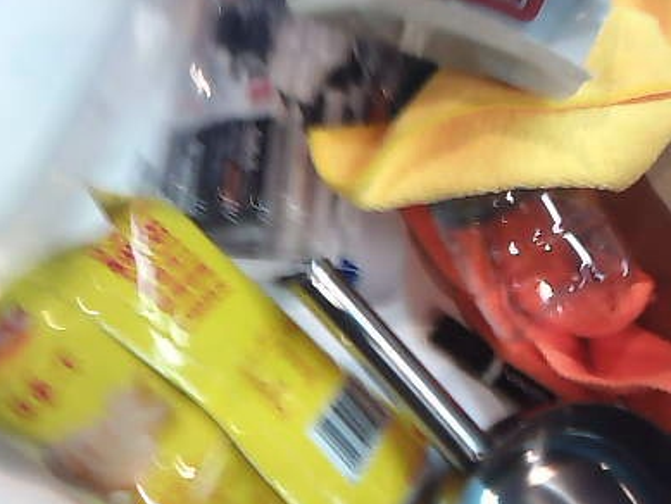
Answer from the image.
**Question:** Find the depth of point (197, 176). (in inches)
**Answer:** I'd say 14.5 inches.

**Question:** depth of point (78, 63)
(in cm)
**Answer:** Roughly 41.0 centimetres from the viewpoint.

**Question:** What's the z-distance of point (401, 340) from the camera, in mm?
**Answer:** Approximately 348 millimetres.

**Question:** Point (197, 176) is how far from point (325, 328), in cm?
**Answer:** Roughly 9.3 centimetres in a straight line.

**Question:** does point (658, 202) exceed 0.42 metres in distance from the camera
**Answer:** No

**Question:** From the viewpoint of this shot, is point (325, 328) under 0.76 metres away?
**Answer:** Yes

